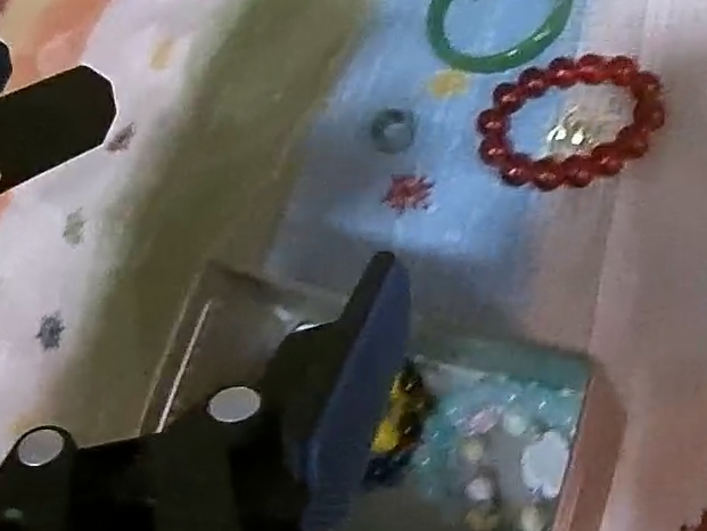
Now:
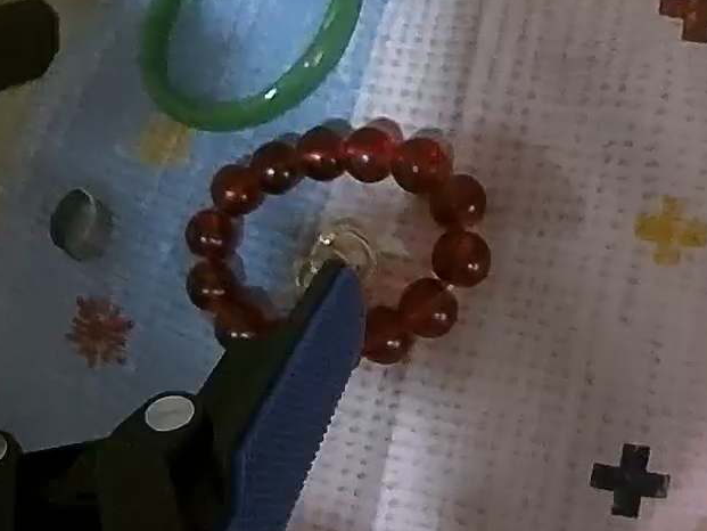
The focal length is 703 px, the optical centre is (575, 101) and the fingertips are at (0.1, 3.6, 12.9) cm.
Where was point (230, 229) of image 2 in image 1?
[505, 119]
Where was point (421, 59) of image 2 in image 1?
[614, 23]
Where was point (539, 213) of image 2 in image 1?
[690, 90]
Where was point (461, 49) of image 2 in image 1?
[637, 15]
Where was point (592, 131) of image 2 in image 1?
out of view
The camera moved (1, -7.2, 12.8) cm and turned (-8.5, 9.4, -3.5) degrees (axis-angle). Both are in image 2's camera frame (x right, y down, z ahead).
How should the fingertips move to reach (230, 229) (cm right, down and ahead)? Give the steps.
Match in image 1: (505, 119)
Lens distortion: significant, but it mostly cancels in the depth
Corrected for the turn = (505, 119) rotated by (8.5, -9.4, 3.5) degrees = (387, 5)
Shift in y = 5 - 229 = -224 px
Pixels from centre = 5 - 101 = -96 px
Depth = (focal length * move down - pixels from centre * move ahead) / shift = (703 * (-7.2) - (-96) * 12.8) / (-224) = (-5061.6 - (-1228.8)) / (-224) = -3832.8 / (-224) = 17.1 cm
Right of the camera ~ -9.3 cm
Down from the camera ~ 3.5 cm
From the fingertips = (right, down, depth) - fingertips = (-9.3, 3.5, 17.1) - (0.1, 3.6, 12.9) = (-9.4, -0.1, 4.2) cm
Would the fingertips close on that exact spot? no
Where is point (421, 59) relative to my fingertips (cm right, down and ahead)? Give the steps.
Match in image 1: (614, 23)
Lens distortion: small
Corrected for the turn = (614, 23) rotated by (8.5, -9.4, 3.5) degrees = (506, -87)
Shift in y = -87 - 59 = -146 px
Pixels from centre = -87 - 101 = -188 px
Depth = (focal length * move down - pixels from centre * move ahead) / shift = (703 * (-7.2) - (-188) * 12.8) / (-146) = (-5061.6 - (-2406.4)) / (-146) = -2655.2 / (-146) = 18.2 cm
Right of the camera = (x - centre x) * depth / focal length = (421 - 575) * 18.2 / 703 = -4.0 cm
Down from the camera = (y - centre y) * depth / focal length = (59 - 101) * 18.2 / 703 = -1.1 cm
From the fingertips = (right, down, depth) - fingertips = (-4.0, -1.1, 18.2) - (0.1, 3.6, 12.9) = (-4.1, -4.7, 5.3) cm
Would the fingertips close on that exact spot? no
